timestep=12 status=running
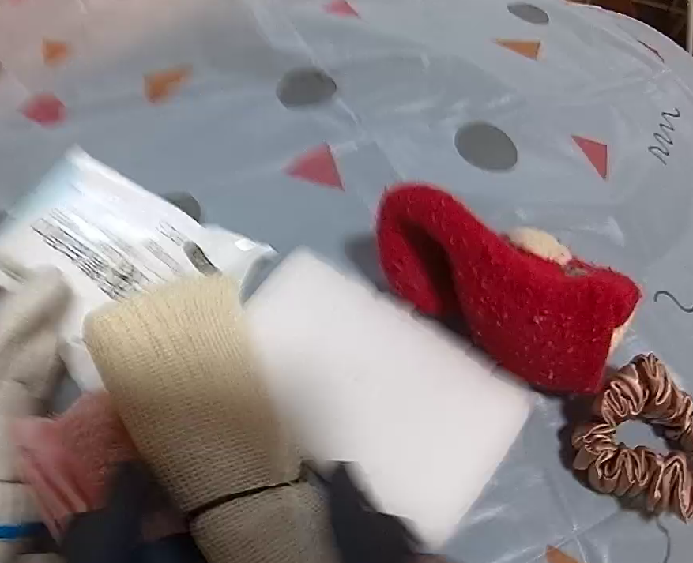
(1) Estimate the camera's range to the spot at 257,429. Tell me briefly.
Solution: Approximately 116mm.
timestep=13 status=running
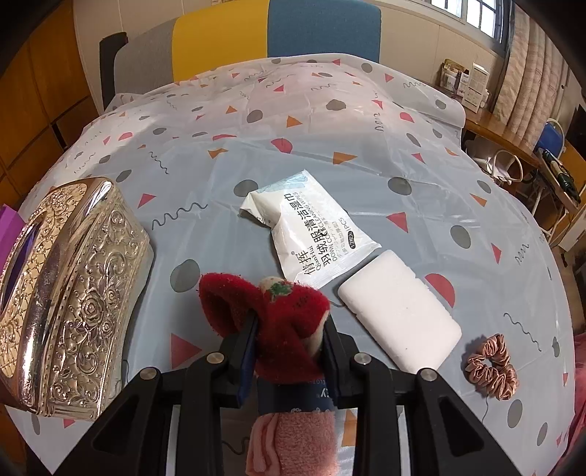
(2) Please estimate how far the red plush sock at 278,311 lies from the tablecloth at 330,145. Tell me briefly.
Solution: approx 253mm
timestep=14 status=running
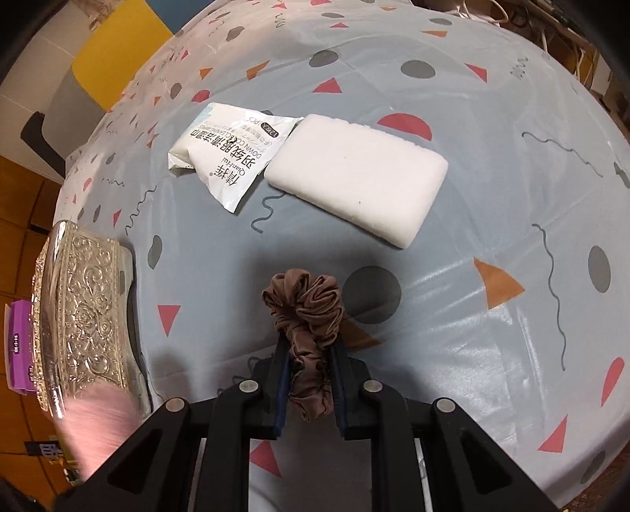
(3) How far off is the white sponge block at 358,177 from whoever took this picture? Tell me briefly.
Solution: Approximately 118mm.
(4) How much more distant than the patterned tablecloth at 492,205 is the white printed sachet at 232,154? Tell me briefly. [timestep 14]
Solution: It's 46mm farther away.
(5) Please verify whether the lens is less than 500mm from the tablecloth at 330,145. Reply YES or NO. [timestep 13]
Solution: YES
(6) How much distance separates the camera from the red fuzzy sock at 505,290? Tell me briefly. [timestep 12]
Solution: 144mm, roughly.
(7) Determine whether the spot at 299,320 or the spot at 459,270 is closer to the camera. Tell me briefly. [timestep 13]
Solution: That's the spot at 299,320.
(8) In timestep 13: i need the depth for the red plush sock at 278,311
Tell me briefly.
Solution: Looks like 95mm.
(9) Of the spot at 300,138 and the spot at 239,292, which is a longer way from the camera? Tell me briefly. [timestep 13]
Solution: Farther: the spot at 300,138
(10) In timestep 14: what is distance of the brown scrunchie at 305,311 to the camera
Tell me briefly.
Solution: Close to 104mm.
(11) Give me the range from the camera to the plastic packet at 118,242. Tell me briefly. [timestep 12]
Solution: Estimated at 165mm.
